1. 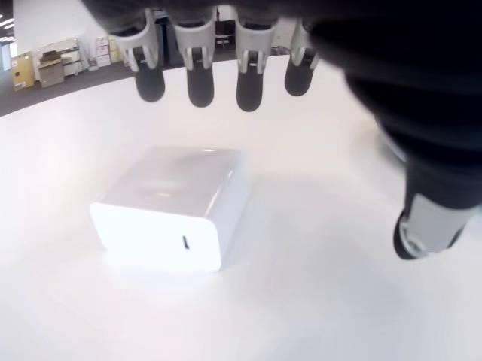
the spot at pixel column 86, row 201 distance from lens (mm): 217
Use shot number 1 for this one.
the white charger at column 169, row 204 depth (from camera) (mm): 151
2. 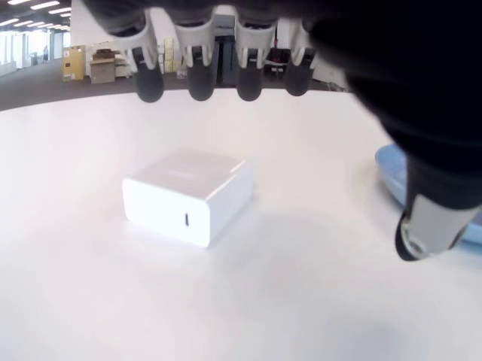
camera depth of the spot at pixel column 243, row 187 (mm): 245
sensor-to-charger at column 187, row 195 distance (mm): 193
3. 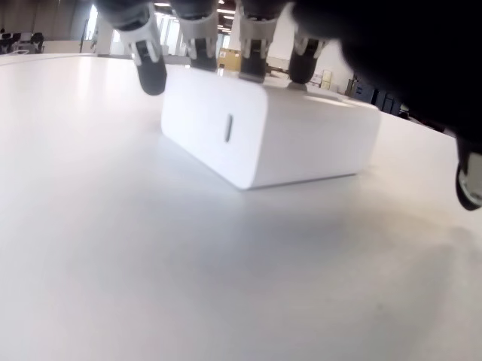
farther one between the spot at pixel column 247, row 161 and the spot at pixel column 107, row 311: spot at pixel column 247, row 161
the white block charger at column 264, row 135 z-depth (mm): 105
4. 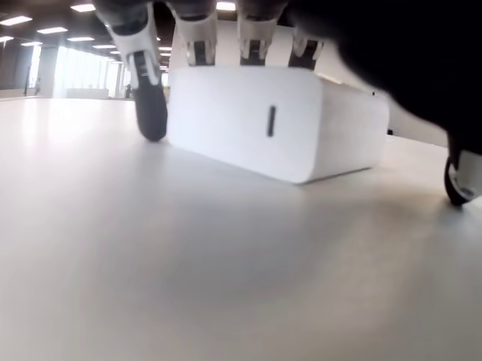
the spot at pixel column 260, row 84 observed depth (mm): 112
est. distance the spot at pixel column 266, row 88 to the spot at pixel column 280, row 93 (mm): 6
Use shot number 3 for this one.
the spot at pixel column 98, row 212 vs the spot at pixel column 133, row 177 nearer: spot at pixel column 98, row 212
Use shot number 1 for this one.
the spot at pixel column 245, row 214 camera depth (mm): 199
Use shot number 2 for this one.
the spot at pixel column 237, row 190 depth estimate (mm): 232
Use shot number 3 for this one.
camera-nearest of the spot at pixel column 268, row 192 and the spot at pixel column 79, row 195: spot at pixel column 79, row 195
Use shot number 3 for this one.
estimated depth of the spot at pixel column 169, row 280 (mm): 66
